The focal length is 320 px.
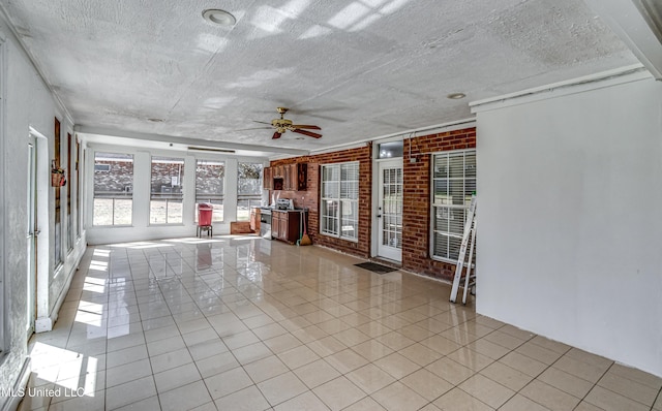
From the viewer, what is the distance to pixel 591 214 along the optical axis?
298 centimetres

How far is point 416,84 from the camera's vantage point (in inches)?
127

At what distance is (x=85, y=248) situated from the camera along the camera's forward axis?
7.25 metres

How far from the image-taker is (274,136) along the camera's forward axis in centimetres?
451

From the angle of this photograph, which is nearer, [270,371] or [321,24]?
[321,24]

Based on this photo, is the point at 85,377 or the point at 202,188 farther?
the point at 202,188

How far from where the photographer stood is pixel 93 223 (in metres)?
8.00

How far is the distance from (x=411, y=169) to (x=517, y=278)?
2.68m

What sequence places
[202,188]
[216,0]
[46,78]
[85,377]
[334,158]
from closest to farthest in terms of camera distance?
[216,0], [85,377], [46,78], [334,158], [202,188]

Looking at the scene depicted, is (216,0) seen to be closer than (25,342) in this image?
Yes

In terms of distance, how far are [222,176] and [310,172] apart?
124 inches

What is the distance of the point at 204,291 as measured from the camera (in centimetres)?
451

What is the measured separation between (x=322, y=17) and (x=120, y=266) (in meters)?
5.81

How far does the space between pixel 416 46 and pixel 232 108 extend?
2690mm

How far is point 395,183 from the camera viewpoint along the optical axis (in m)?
6.28

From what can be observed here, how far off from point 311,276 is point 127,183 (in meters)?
6.20

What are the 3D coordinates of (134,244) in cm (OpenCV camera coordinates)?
(-493, 97, 801)

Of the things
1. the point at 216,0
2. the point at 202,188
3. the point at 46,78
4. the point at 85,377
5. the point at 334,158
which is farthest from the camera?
the point at 202,188

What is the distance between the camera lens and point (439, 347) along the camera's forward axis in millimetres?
3023

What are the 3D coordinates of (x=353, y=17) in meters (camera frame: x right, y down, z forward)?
(0.14, -1.20, 2.02)

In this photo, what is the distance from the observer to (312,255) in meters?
7.11

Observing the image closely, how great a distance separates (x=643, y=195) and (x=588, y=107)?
36.2 inches

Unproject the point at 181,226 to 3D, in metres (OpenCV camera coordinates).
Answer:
(-4.31, 0.61, 9.20)
